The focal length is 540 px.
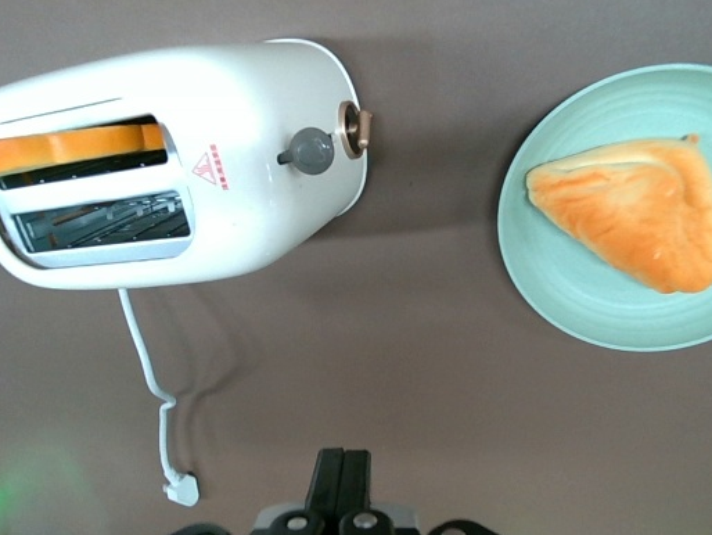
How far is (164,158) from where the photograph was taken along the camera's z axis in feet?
1.02

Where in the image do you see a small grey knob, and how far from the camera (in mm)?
[306, 153], 279 mm

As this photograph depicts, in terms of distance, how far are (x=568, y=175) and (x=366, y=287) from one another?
0.638 ft

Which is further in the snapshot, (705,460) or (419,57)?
(705,460)

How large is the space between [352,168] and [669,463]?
0.37 metres

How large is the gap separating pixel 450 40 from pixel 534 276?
7.18 inches

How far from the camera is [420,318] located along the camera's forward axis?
46.2cm

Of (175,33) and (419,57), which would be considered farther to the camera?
(175,33)

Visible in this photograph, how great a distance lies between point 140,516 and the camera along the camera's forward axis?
0.69 metres

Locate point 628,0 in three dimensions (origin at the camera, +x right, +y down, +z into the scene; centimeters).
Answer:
(17.2, -16.8, 33.0)

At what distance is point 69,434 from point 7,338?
0.14 meters

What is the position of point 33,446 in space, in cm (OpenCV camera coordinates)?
(-42.0, 23.5, 70.6)

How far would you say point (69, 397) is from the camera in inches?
25.42

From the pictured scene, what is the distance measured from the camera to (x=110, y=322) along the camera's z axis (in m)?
0.58

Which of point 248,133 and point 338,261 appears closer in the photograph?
point 248,133

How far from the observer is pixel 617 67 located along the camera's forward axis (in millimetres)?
345

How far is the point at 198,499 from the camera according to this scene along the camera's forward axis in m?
0.65

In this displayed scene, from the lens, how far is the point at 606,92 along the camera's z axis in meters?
0.34
